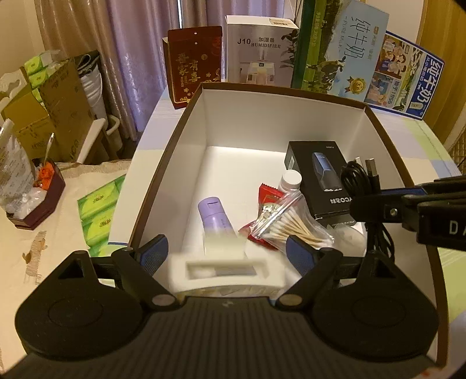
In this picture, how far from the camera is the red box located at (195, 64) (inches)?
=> It's roughly 14.5 in from the lens.
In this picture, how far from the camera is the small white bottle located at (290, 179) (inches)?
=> It's roughly 9.9 in from the lens.
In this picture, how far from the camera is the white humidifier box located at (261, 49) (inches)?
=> It's roughly 13.5 in from the lens.
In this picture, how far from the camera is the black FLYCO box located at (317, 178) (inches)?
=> It's roughly 10.0 in from the lens.
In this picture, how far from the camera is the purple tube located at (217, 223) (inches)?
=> It's roughly 9.4 in from the lens.
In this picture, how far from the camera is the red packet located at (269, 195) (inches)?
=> It's roughly 10.0 in from the lens.
